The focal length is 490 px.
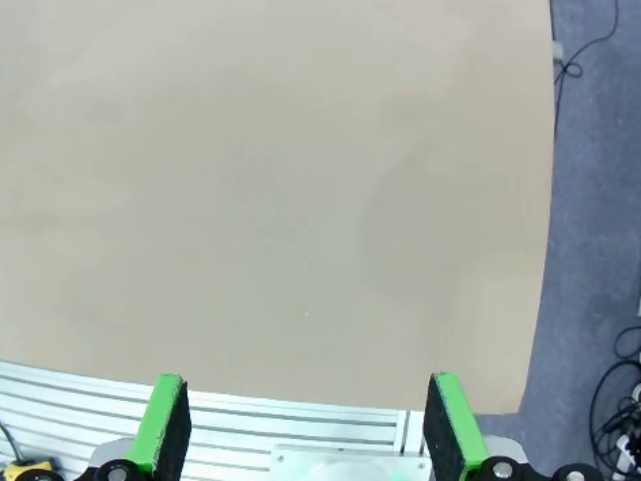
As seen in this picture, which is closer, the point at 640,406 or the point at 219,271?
the point at 219,271

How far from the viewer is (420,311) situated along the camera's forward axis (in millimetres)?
543

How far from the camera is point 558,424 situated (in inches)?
57.78

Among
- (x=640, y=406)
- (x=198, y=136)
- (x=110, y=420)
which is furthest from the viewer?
(x=640, y=406)

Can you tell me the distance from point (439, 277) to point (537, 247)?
127mm

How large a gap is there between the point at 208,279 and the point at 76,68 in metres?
0.306

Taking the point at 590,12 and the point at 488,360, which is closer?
the point at 488,360

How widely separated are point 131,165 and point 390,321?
0.342 meters

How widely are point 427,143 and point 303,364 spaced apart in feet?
0.930

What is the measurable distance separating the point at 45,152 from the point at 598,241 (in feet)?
5.089

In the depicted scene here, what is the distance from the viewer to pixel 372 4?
20.96 inches

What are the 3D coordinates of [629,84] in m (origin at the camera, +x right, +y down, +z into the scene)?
(1.084, -0.554, 1.433)

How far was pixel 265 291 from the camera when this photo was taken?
0.538 metres

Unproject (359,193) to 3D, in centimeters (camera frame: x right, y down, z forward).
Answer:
(4.2, -5.1, 53.7)

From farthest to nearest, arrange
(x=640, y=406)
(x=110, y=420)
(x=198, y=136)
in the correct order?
(x=640, y=406) > (x=110, y=420) > (x=198, y=136)

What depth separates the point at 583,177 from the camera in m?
1.441

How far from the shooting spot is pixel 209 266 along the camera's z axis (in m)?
0.536

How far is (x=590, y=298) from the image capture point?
145.5cm

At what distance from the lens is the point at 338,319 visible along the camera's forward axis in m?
0.541

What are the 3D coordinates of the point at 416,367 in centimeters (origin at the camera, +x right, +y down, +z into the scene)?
(11.1, 14.4, 54.5)

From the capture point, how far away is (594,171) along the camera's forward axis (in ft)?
4.727

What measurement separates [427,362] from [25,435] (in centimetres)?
65.7

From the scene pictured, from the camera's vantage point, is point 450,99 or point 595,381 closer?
point 450,99
